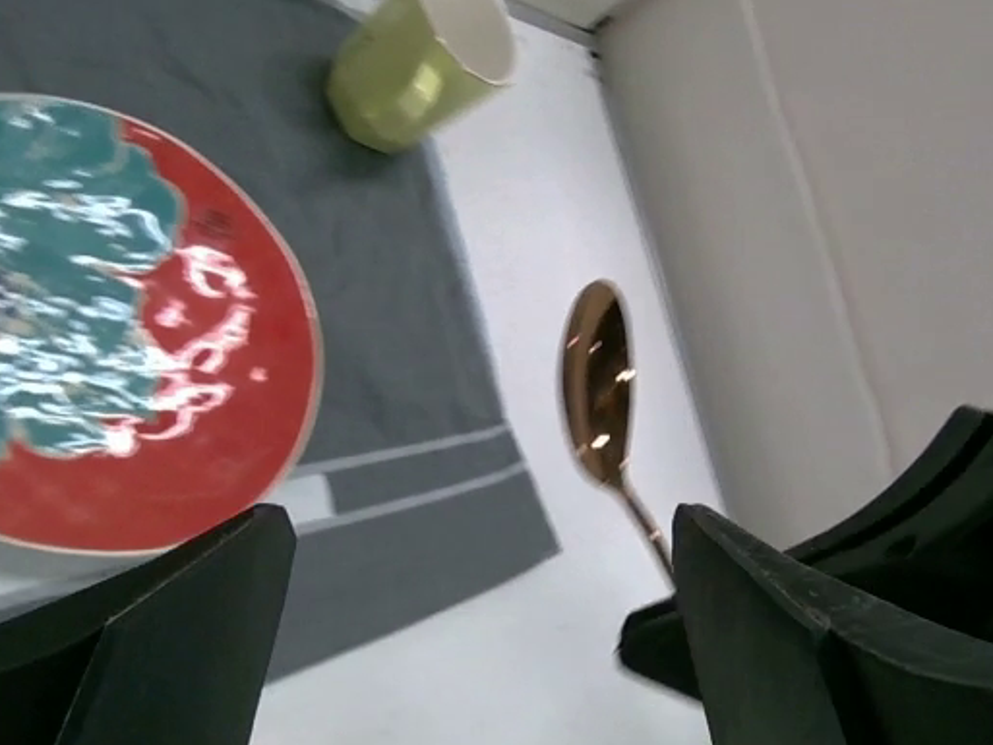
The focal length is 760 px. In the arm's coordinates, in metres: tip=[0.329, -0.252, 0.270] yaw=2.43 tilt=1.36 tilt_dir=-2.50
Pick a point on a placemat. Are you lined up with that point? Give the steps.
Placemat: at (413, 502)
Going straight down, the gripper lands at: (72, 637)
Offset right in the image ≈ 0.177 m
Offset up in the image ≈ 0.097 m
Image right, in the arm's axes = (cos(yaw), sin(yaw)) = (cos(2.43), sin(2.43)) = (-0.757, 0.653)
Image up, in the arm's axes = (-sin(yaw), cos(yaw)) = (-0.653, -0.757)
Move = offset right * image right + offset up * image up = 0.177 * (-0.757, 0.653) + 0.097 * (-0.653, -0.757) = (-0.197, 0.042) m
Goal = tip + move = (0.329, -0.252) + (-0.197, 0.042) = (0.132, -0.210) m
Distance to move = sqrt((-0.197)^2 + 0.042^2) = 0.201 m
Lined up (within 0.02 m)? 0.201 >= 0.02, so no
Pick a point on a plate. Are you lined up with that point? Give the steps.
Plate: at (103, 337)
Going straight down, the gripper lands at: (72, 637)
Offset right in the image ≈ -0.014 m (as if seen from straight overhead; perspective puts the point's pixel right of the landing spot)
Offset up in the image ≈ 0.134 m
Image right, in the arm's axes = (cos(yaw), sin(yaw)) = (cos(2.43), sin(2.43)) = (-0.757, 0.653)
Image up, in the arm's axes = (-sin(yaw), cos(yaw)) = (-0.653, -0.757)
Move = offset right * image right + offset up * image up = -0.014 * (-0.757, 0.653) + 0.134 * (-0.653, -0.757) = (-0.077, -0.111) m
Goal = tip + move = (0.329, -0.252) + (-0.077, -0.111) = (0.252, -0.363) m
Distance to move = sqrt((-0.077)^2 + (-0.111)^2) = 0.135 m
Lined up (within 0.02 m)? 0.135 >= 0.02, so no
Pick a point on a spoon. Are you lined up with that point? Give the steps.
Spoon: at (599, 376)
Going straight down, the gripper lands at: (72, 637)
Offset right in the image ≈ 0.038 m
Offset up in the image ≈ 0.043 m
Image right, in the arm's axes = (cos(yaw), sin(yaw)) = (cos(2.43), sin(2.43)) = (-0.757, 0.653)
Image up, in the arm's axes = (-sin(yaw), cos(yaw)) = (-0.653, -0.757)
Move = offset right * image right + offset up * image up = 0.038 * (-0.757, 0.653) + 0.043 * (-0.653, -0.757) = (-0.057, -0.008) m
Goal = tip + move = (0.329, -0.252) + (-0.057, -0.008) = (0.272, -0.260) m
Distance to move = sqrt((-0.057)^2 + (-0.008)^2) = 0.058 m
Lined up (within 0.02 m)? 0.058 >= 0.02, so no
